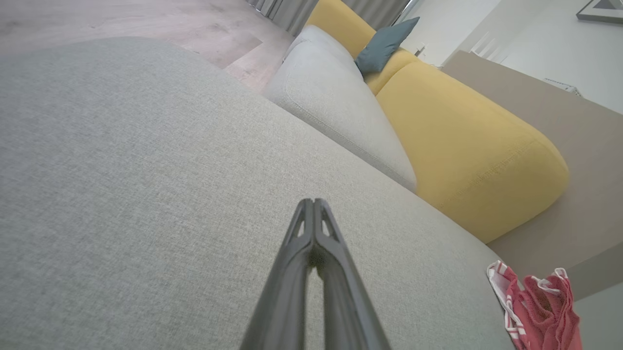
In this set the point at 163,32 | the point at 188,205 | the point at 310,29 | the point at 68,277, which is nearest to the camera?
the point at 68,277

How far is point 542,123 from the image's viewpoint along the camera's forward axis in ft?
2.961

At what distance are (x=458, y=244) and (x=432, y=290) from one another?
21.6cm

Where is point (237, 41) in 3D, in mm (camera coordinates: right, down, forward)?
(-553, -1078, 1744)

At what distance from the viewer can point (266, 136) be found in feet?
1.071

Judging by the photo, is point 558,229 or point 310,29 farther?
point 310,29

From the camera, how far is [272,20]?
315.0cm

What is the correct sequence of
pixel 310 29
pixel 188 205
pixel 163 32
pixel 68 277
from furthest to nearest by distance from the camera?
1. pixel 310 29
2. pixel 163 32
3. pixel 188 205
4. pixel 68 277

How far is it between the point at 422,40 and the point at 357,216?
2507 mm

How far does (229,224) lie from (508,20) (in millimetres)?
2214

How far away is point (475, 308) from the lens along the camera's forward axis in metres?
0.343

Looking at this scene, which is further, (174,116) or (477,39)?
(477,39)

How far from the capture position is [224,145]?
0.867ft

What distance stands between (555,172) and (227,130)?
2.905ft

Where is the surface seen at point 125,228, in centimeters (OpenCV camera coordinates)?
(-12.6, 2.9, 15.7)

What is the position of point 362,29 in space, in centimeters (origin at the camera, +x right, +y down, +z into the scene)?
(52.7, -162.5, 244.1)

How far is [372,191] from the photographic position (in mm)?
399

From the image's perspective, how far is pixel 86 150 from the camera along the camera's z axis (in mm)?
175

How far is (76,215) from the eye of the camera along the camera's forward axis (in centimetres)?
14.6

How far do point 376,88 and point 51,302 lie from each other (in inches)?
71.40

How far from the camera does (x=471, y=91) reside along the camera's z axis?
0.948 metres

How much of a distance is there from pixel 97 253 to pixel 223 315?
0.287ft

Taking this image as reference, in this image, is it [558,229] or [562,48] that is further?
[562,48]
